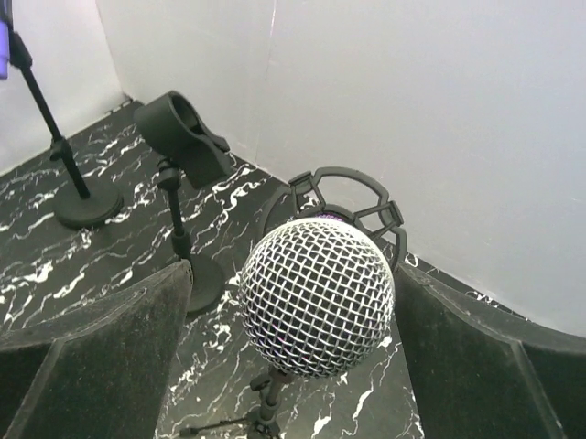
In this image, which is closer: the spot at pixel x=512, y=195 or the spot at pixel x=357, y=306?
The spot at pixel x=357, y=306 is nearer.
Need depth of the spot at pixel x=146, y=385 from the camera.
I'd estimate 0.106 m.
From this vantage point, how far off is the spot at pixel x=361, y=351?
Maybe 0.118 m.
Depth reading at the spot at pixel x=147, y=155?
The camera is 0.750 m from the spot at pixel x=147, y=155.
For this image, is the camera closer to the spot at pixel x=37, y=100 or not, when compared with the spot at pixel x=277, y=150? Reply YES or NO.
YES.
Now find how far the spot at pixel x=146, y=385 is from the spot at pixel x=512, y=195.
I'd say 0.545 m.
